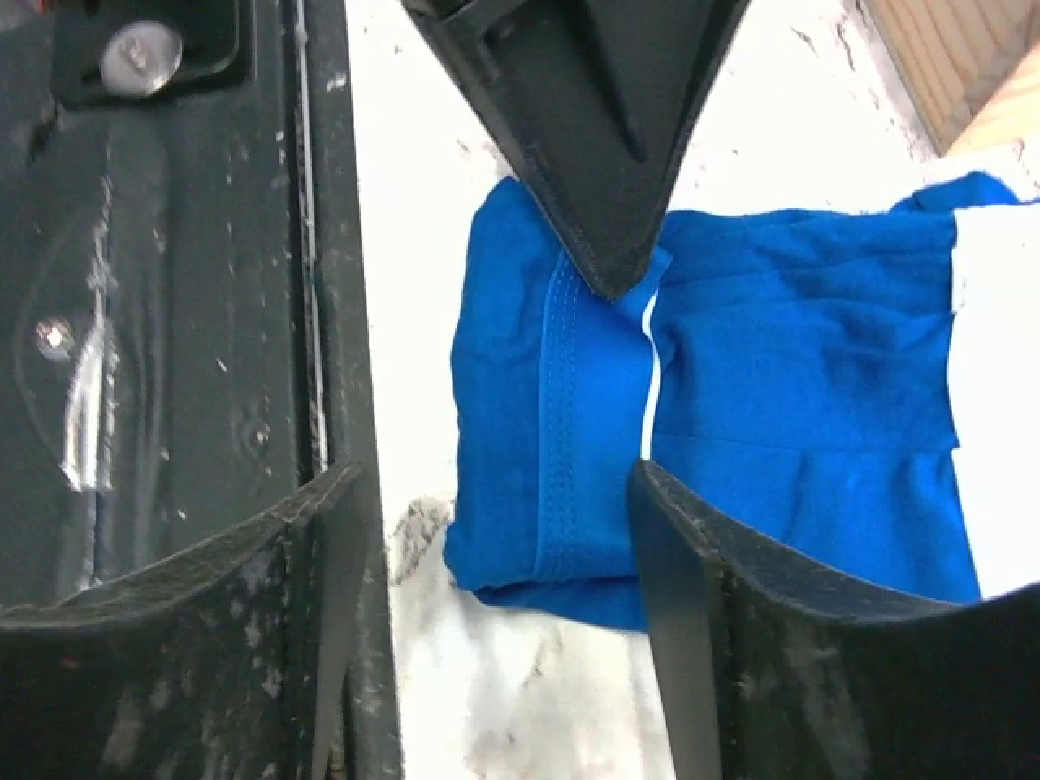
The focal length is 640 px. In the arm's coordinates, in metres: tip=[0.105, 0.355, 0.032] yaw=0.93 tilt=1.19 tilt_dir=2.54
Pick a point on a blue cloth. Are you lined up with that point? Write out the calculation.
Blue cloth: pixel (800, 324)
Where the gripper would land if lowered vertically: (501, 480)
Gap right in the picture ≈ 0.074 m
Gap up in the picture ≈ 0.036 m
Picture right, in the arm's axes = (cos(yaw), sin(yaw)) = (cos(0.93), sin(0.93)) = (0.598, 0.802)
Picture up, in the arm's axes = (-sin(yaw), cos(yaw)) = (-0.802, 0.598)
Move = gap right × picture right + gap up × picture up = 0.074 × (0.598, 0.802) + 0.036 × (-0.802, 0.598) = (0.015, 0.081) m
Target = tip + move = (0.105, 0.355) + (0.015, 0.081) = (0.120, 0.436) m
Distance to move = √(0.015² + 0.081²) = 0.082 m
Lined up (within 0.02 m)? 0.082 ≥ 0.02, so no
